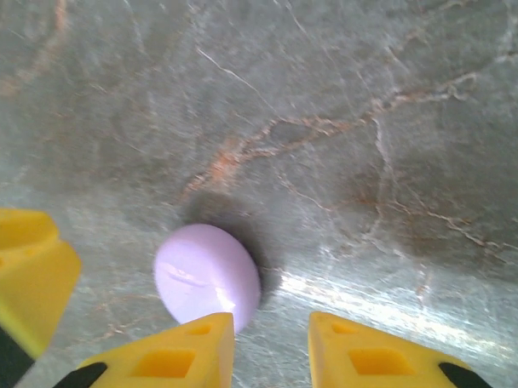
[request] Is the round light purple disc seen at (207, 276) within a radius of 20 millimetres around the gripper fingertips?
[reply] No
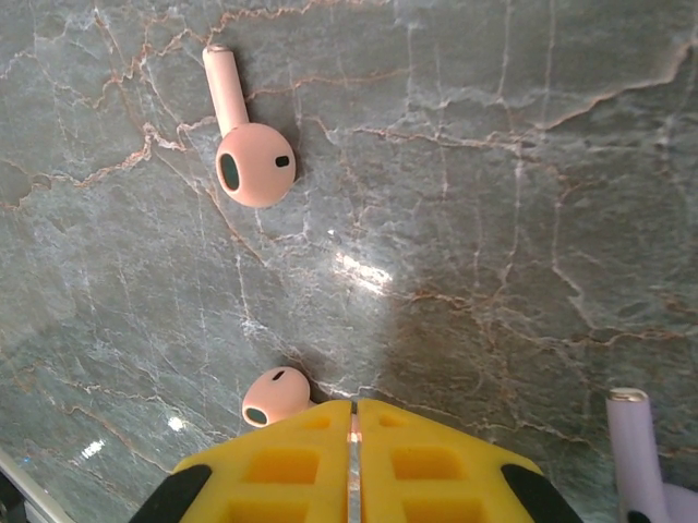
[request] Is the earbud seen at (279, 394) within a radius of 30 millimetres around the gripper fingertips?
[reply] Yes
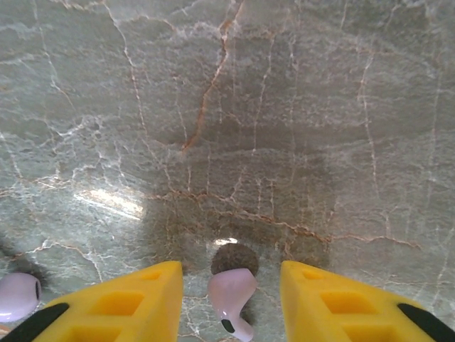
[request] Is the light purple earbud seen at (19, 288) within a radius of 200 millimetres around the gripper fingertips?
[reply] Yes
